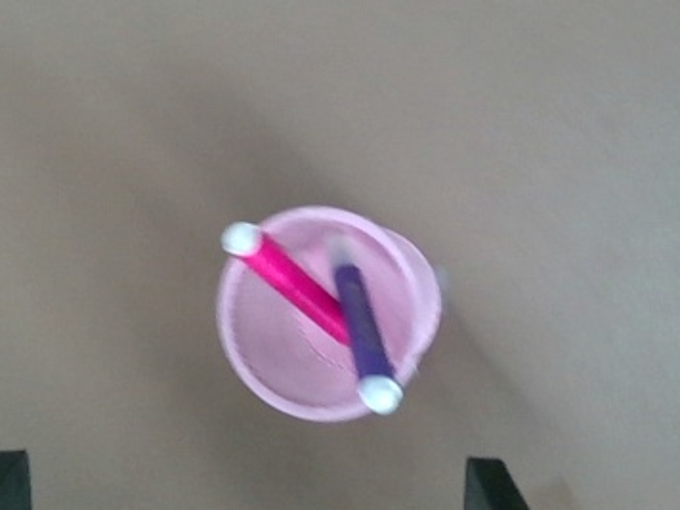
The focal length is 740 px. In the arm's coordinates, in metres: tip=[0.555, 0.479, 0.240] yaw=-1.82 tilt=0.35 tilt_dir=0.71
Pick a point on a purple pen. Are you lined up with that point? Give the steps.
Purple pen: pixel (381, 390)
Spot straight below the gripper: (365, 381)
Gap right in the picture ≈ 0.006 m
Gap up in the picture ≈ -0.004 m
Picture right, in the arm's axes = (cos(yaw), sin(yaw)) = (cos(-1.82), sin(-1.82)) = (-0.247, -0.969)
Picture up, in the arm's axes = (-sin(yaw), cos(yaw)) = (0.969, -0.247)
Move = gap right × picture right + gap up × picture up = 0.006 × (-0.247, -0.969) + (-0.004) × (0.969, -0.247) = (-0.005, -0.005) m
Target = tip + move = (0.555, 0.479) + (-0.005, -0.005) = (0.550, 0.474) m
Length of the move = √((-0.005)² + (-0.005)²) = 0.007 m
Lined up (within 0.02 m)? 0.007 < 0.02, so yes
